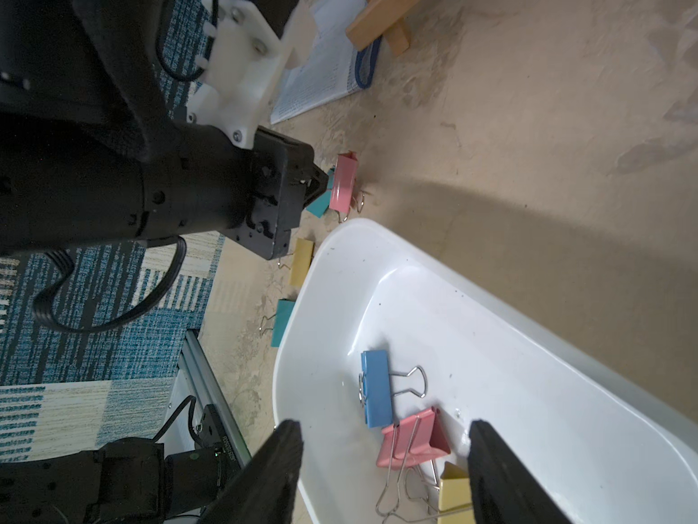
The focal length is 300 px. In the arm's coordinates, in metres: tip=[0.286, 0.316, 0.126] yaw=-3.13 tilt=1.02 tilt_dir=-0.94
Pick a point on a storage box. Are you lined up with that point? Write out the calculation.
Storage box: at (565, 421)
Where the gripper would land if lowered straight down: (519, 410)
Gap right in the picture ≈ 0.023 m
Gap up in the picture ≈ -0.003 m
Picture right, in the arm's axes = (cos(yaw), sin(yaw)) = (cos(-3.13), sin(-3.13)) = (-1.000, -0.012)
Picture up, in the arm's axes = (-sin(yaw), cos(yaw)) = (0.012, -1.000)
Move = gap right · picture right + gap up · picture up = 0.023 · (-1.000, -0.012) + (-0.003) · (0.012, -1.000) = (-0.023, 0.003) m
New position = tip + move = (0.286, 0.316) + (-0.023, 0.003) = (0.263, 0.319) m
Distance to move = √((-0.023)² + 0.003²) = 0.023 m
Lined up (within 0.02 m)? 0.023 ≥ 0.02, so no
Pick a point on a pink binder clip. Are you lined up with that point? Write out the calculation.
Pink binder clip: at (345, 183)
Where the gripper would land if lowered straight down: (519, 410)
Gap right in the picture ≈ -0.133 m
Gap up in the picture ≈ 0.181 m
Picture right, in the arm's axes = (cos(yaw), sin(yaw)) = (cos(-3.13), sin(-3.13)) = (-1.000, -0.012)
Picture up, in the arm's axes = (-sin(yaw), cos(yaw)) = (0.012, -1.000)
Move = gap right · picture right + gap up · picture up = -0.133 · (-1.000, -0.012) + 0.181 · (0.012, -1.000) = (0.135, -0.179) m
New position = tip + move = (0.286, 0.316) + (0.135, -0.179) = (0.421, 0.137) m
Distance to move = √(0.135² + (-0.179)²) = 0.224 m
Lined up (within 0.02 m)? 0.224 ≥ 0.02, so no
